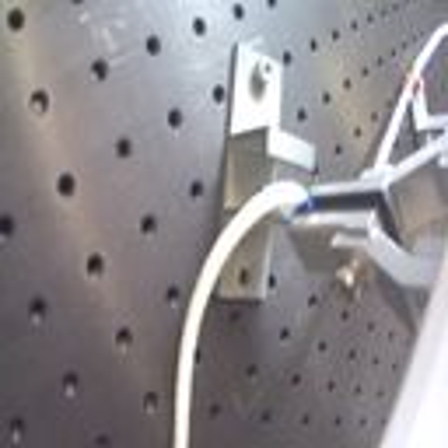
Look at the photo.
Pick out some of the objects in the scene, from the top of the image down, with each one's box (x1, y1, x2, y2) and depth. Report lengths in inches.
- white cable: [374, 24, 448, 168]; 11.6 in
- silver metal bracket: [217, 46, 315, 301]; 5.8 in
- silver metal bracket: [413, 80, 448, 133]; 11.0 in
- white cable: [175, 182, 308, 448]; 5.5 in

